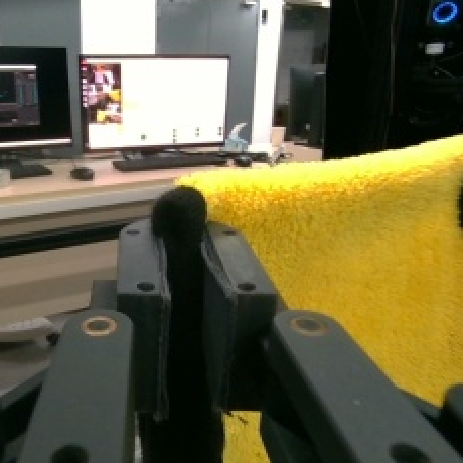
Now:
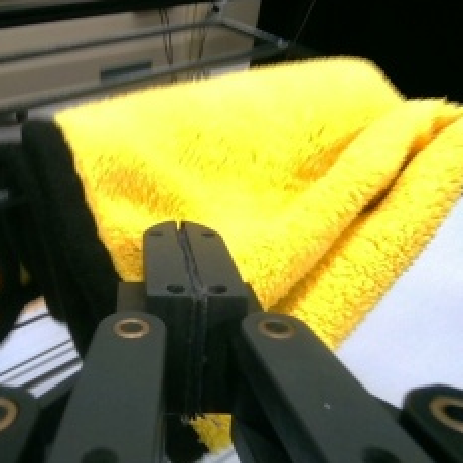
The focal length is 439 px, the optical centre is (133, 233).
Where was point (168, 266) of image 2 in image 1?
on the gripper
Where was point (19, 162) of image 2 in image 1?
moved
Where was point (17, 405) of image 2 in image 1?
on the gripper
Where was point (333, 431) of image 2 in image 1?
on the gripper
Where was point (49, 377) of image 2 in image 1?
out of view
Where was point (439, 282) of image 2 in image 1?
out of view
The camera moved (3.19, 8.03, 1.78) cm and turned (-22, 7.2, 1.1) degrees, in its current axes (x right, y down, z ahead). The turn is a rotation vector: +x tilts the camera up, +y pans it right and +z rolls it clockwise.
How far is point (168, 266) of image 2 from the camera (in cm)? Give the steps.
Match in image 1: it moves with the camera, so can't triangulate
Depth ≈ 8.8 cm
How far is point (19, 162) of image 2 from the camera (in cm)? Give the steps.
Match in image 1: it moved, so can't triangulate
Depth ≈ 12.0 cm
